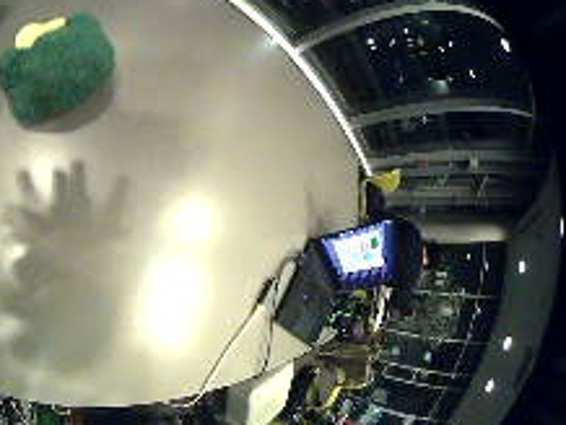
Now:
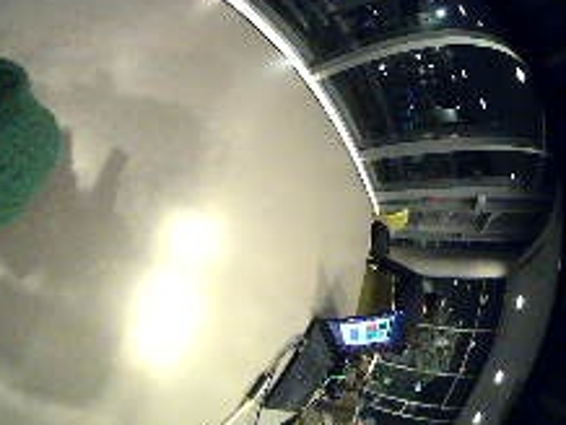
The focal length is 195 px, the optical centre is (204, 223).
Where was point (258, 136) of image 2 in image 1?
[238, 79]
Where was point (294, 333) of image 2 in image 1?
[292, 246]
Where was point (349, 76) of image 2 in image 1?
[332, 48]
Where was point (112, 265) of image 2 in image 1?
[143, 149]
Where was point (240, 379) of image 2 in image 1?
[248, 277]
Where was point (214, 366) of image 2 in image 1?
[223, 254]
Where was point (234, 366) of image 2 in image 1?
[242, 260]
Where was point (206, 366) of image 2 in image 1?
[217, 251]
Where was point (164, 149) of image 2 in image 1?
[173, 82]
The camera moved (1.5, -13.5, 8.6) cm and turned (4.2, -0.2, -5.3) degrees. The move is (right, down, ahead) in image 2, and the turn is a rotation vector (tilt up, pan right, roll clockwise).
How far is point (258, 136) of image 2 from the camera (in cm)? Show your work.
Same point in image 1: (238, 79)
Lens distortion: too large to triangulate
Depth ≈ 29.6 cm
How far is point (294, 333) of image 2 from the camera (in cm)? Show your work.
Same point in image 1: (292, 246)
Lens distortion: too large to triangulate
Depth ≈ 38.2 cm
